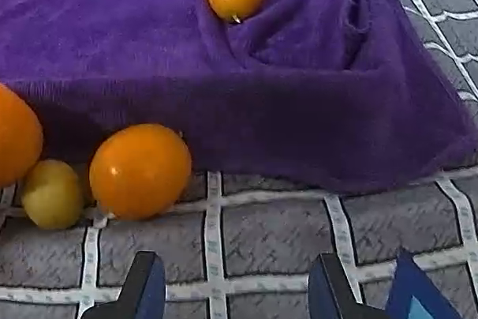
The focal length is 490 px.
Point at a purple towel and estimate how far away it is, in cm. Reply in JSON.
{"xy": [84, 10], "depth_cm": 26.6}
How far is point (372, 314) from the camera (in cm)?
8.8
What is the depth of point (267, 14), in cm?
23.7
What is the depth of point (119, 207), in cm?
15.9
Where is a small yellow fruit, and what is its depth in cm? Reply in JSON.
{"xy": [50, 189], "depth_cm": 15.9}
